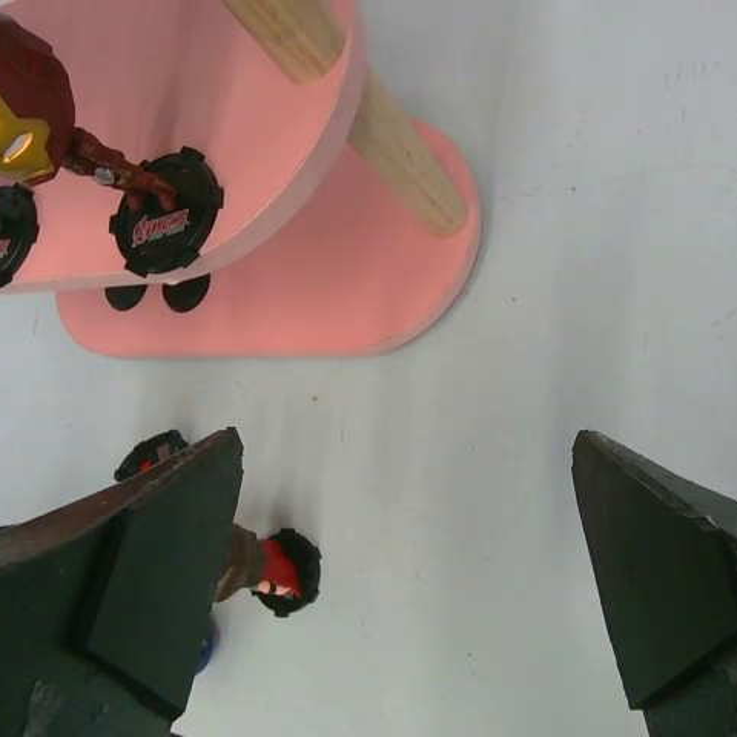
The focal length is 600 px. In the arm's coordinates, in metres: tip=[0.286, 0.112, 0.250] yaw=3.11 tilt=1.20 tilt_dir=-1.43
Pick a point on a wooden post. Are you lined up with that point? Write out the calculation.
Wooden post: at (300, 34)
Going straight down, the gripper lands at: (570, 499)
Gap right in the image ≈ -0.049 m
Gap up in the image ≈ 0.159 m
Image right, in the arm's axes = (cos(yaw), sin(yaw)) = (cos(3.11), sin(3.11)) = (-1.000, 0.032)
Image up, in the arm's axes = (-sin(yaw), cos(yaw)) = (-0.032, -1.000)
Move = gap right × image right + gap up × image up = -0.049 × (-1.000, 0.032) + 0.159 × (-0.032, -1.000) = (0.044, -0.161) m
Goal = tip + move = (0.286, 0.112) + (0.044, -0.161) = (0.330, -0.049) m
Length of the move = √(0.044² + (-0.161)²) = 0.167 m
Lined up (within 0.02 m)? 0.167 ≥ 0.02, so no
